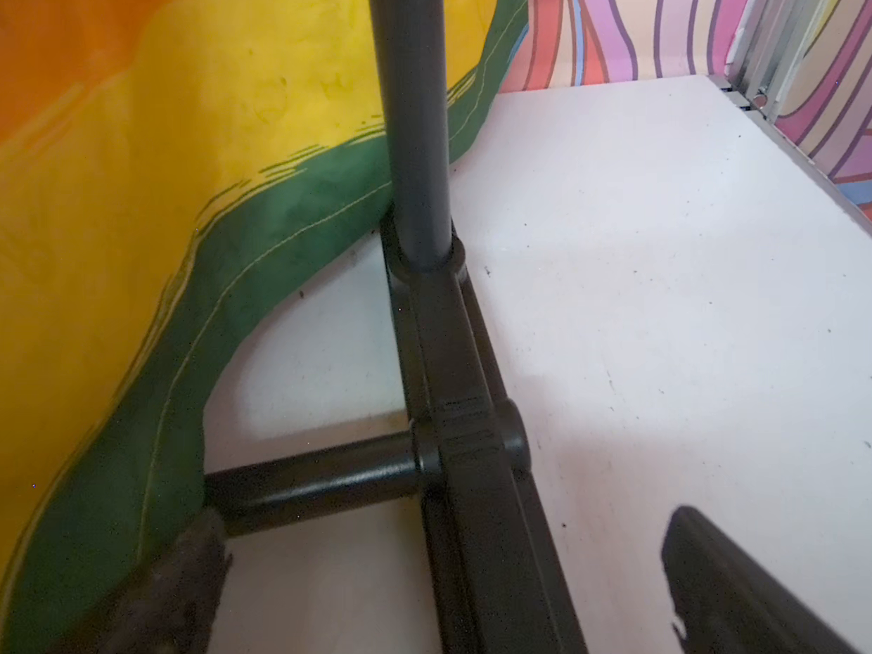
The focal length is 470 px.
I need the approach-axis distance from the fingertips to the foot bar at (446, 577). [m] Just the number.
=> 0.020
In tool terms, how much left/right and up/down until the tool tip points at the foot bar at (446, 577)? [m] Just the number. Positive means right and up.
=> [0.000, -0.044]
